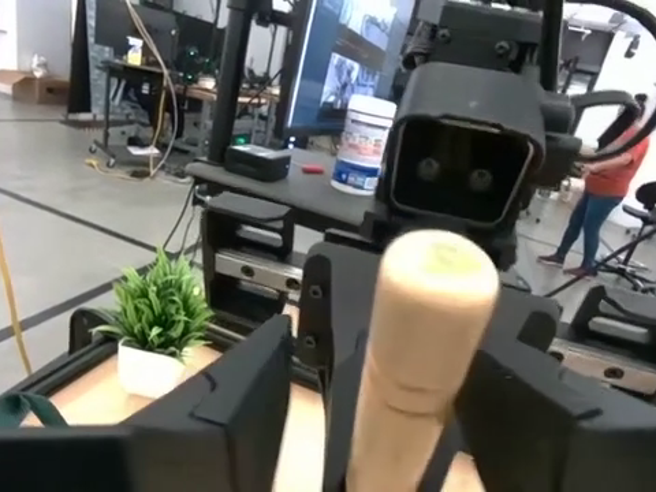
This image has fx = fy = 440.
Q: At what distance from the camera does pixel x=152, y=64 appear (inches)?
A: It's roughly 160.0 inches from the lens.
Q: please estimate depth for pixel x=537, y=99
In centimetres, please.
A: Roughly 14.8 centimetres.
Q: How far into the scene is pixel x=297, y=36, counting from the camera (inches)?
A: Depth: 30.5 inches.
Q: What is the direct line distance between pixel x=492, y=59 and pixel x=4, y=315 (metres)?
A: Somewhere around 2.255 metres.
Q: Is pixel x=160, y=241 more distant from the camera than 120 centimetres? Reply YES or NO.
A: YES
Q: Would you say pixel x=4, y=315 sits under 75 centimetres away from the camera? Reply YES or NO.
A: NO
